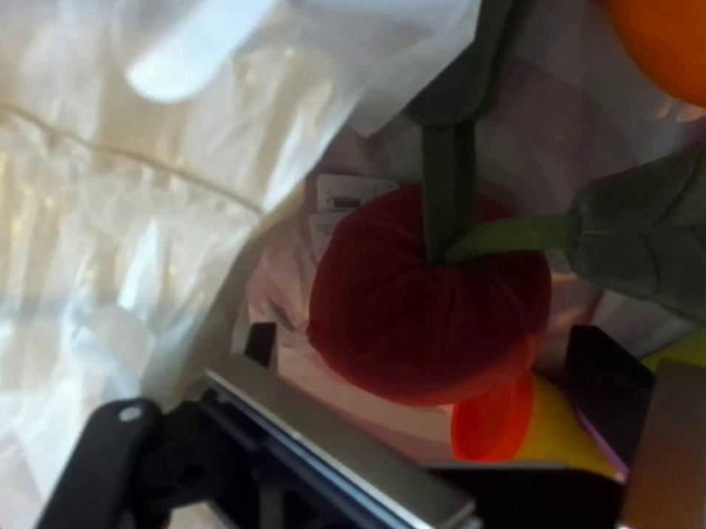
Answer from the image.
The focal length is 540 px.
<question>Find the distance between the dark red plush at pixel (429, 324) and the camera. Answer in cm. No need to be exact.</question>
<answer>17</answer>
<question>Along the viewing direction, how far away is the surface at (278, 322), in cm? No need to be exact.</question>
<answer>26</answer>
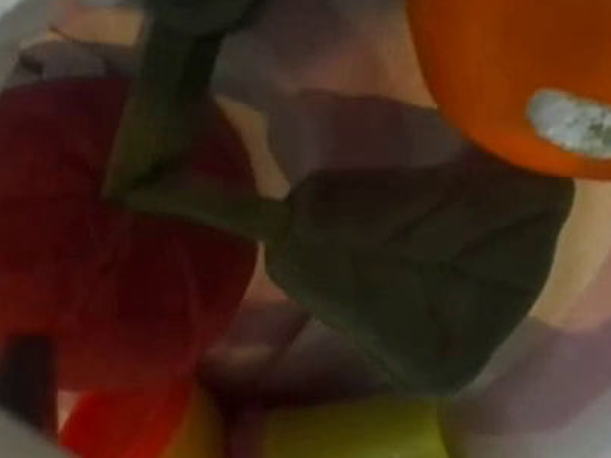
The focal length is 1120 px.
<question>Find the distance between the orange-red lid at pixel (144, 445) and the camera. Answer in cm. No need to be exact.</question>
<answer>30</answer>
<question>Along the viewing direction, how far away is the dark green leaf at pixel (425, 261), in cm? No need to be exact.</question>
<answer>26</answer>
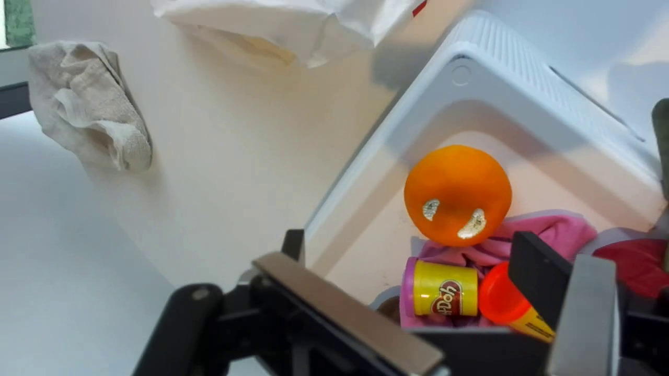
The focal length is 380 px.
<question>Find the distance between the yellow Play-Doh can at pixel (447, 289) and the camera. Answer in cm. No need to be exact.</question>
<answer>30</answer>
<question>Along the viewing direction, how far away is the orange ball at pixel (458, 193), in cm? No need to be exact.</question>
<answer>26</answer>
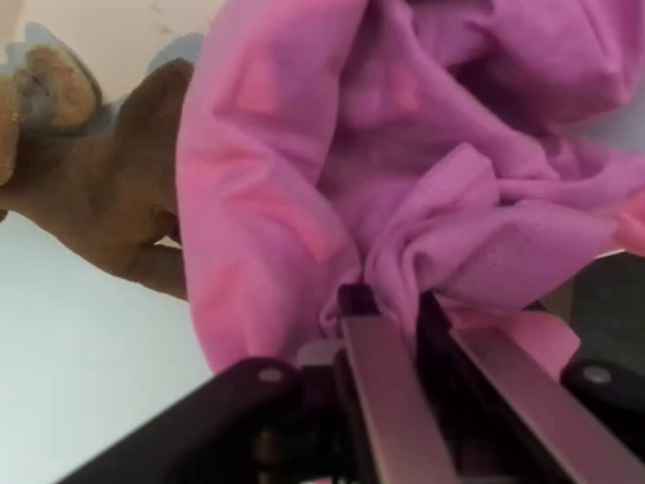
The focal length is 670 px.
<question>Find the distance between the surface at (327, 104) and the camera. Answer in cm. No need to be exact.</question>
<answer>16</answer>
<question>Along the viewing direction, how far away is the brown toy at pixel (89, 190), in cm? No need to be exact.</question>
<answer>26</answer>
